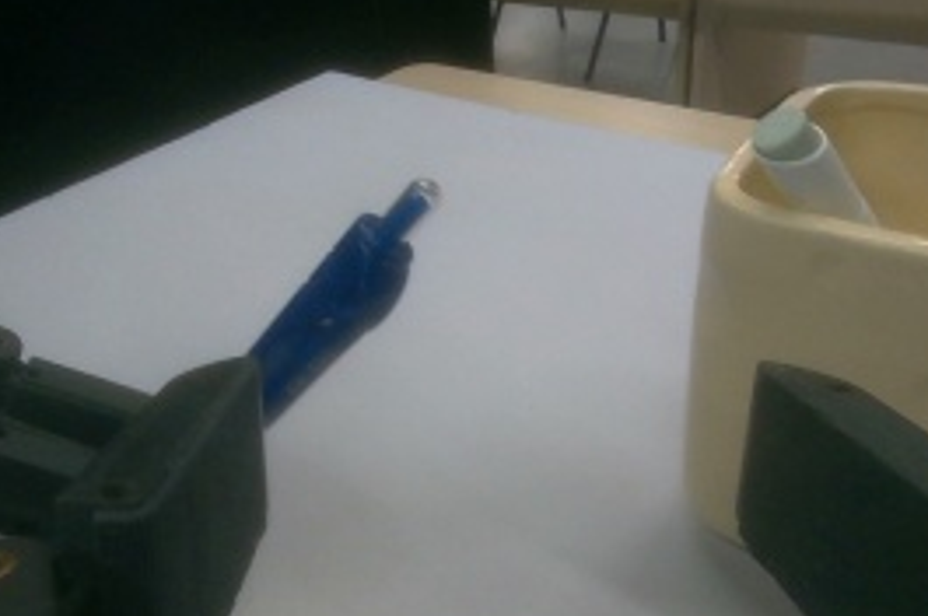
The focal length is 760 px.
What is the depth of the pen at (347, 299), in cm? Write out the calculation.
True size ~ 1.3 cm
Edge pixels: (316, 273), (375, 322)
Size in pixels = sqrt((375 - 316)**2 + (322 - 273)**2) = 77 px
Distance from the camera = focal length * true size / size in pixels = 760 * 1.3 / 77 = 12.8 cm
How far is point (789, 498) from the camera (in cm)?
9.0
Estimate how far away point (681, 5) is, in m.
1.658
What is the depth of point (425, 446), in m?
0.273
